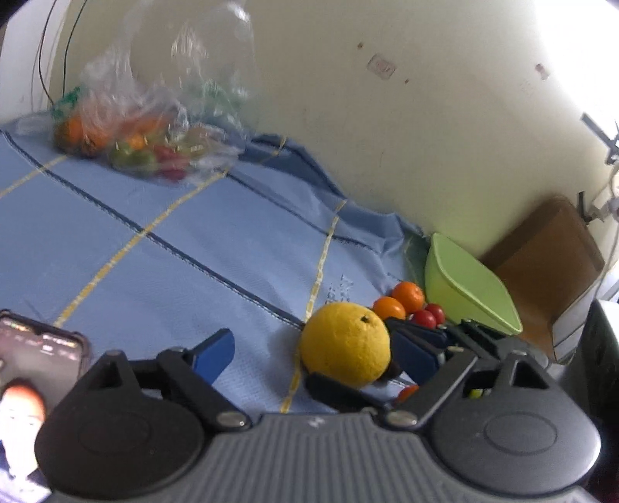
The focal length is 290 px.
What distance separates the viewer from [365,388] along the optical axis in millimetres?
212

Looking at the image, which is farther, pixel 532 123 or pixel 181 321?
pixel 532 123

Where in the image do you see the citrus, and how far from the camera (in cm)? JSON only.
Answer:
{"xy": [345, 344], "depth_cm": 17.4}

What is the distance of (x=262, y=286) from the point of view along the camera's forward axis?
23.5 cm

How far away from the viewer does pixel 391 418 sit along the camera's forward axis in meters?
0.060

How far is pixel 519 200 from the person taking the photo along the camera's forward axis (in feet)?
1.303

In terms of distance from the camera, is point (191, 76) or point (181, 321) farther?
point (191, 76)

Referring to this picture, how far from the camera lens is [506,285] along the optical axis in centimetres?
48.5

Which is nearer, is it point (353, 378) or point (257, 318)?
point (353, 378)

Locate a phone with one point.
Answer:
[36, 371]

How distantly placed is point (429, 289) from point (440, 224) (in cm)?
14.5

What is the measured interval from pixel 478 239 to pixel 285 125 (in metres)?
0.377

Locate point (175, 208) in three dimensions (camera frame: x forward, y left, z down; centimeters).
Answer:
(24.3, 13.2, -5.4)

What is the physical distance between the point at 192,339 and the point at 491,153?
17.85 inches

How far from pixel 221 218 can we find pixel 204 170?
7.2 centimetres

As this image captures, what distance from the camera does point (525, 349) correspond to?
6.28 inches

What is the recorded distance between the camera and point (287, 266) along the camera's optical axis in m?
0.269

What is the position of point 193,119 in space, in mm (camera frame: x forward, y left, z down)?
(259, 132, -156)

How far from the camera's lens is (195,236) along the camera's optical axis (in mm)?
233
